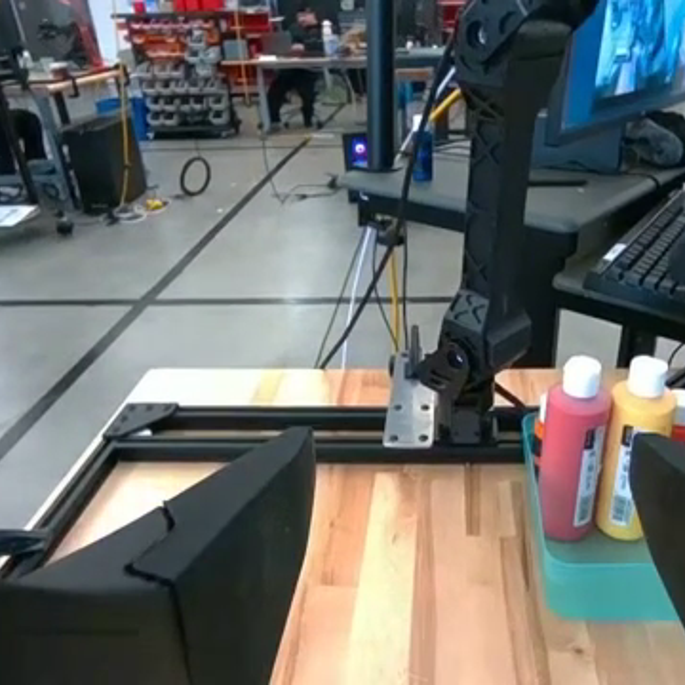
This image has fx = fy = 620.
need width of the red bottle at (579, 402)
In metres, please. 0.045 meters
